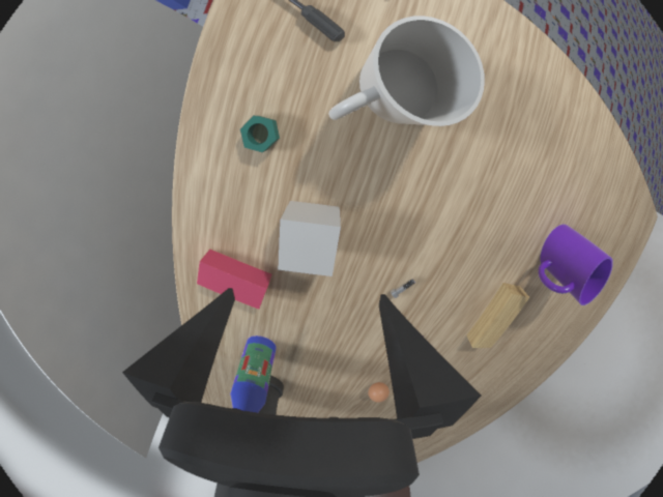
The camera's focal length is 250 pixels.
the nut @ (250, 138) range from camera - 0.208 m
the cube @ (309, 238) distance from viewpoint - 0.214 m
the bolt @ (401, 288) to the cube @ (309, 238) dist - 0.145 m
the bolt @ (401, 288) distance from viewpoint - 0.294 m
